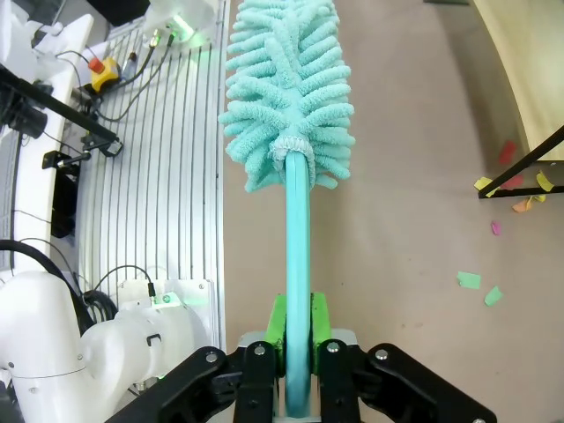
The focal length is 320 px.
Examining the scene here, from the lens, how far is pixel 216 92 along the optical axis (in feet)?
2.289

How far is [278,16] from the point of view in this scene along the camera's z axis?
0.153 metres

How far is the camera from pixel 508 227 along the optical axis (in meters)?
0.390

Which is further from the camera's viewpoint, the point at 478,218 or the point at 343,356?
the point at 478,218

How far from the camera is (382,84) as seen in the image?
0.469 meters

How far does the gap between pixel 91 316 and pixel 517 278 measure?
88.5 cm

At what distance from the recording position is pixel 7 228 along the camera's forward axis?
2.195 feet

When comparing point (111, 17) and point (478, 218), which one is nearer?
point (478, 218)

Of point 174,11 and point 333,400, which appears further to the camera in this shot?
point 174,11

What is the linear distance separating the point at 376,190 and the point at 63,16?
347.7 cm

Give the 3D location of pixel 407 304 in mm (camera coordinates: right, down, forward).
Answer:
(178, 121, 411)

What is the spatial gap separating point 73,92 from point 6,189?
1.169ft

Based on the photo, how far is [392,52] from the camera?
47.3 cm

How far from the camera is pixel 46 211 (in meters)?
0.644

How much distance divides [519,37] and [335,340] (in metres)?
0.425

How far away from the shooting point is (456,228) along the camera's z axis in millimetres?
411

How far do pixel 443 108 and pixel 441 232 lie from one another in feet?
0.647

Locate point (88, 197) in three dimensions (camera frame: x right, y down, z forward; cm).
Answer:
(-50.8, -5.4, 73.8)

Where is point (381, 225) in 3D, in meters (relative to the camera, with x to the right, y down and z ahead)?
(0.143, 0.010, 0.437)

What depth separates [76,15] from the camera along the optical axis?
81.90 inches

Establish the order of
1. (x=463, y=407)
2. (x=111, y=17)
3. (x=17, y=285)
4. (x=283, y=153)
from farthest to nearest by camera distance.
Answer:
(x=111, y=17)
(x=17, y=285)
(x=283, y=153)
(x=463, y=407)

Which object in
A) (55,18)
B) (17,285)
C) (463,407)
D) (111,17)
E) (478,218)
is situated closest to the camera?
(463,407)

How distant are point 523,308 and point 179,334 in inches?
22.91
